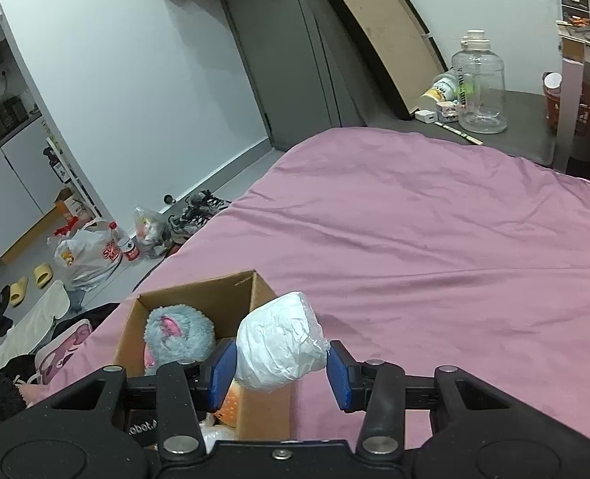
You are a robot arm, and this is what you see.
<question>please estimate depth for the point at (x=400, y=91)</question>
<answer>70.3cm.</answer>
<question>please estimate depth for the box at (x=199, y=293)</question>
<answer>32.2cm.</answer>
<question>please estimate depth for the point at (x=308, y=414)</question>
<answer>27.4cm.</answer>
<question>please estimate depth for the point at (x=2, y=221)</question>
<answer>167.3cm.</answer>
